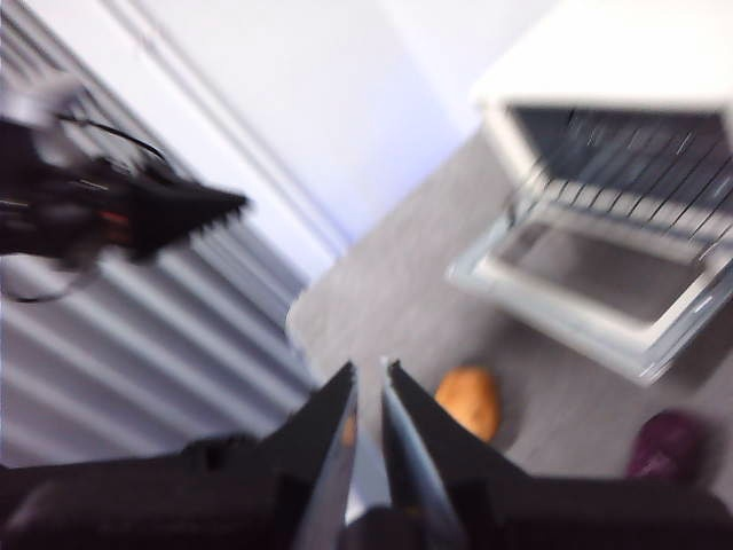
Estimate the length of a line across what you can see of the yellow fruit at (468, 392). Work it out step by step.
True size ≈ 6.8 cm
Edges: (448, 372), (498, 423)
Size in pixels = √((498 − 448)² + (423 − 372)²) = 71 px
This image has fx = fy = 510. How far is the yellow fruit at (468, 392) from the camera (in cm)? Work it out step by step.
Depth = focal length × true size / size in pixels = 510 × 6.8 / 71 = 48.8 cm
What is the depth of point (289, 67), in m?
1.200
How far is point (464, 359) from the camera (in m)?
0.609
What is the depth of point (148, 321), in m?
1.401
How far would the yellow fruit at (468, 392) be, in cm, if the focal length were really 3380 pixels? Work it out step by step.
Depth = focal length × true size / size in pixels = 3380 × 6.8 / 71 = 323.7 cm
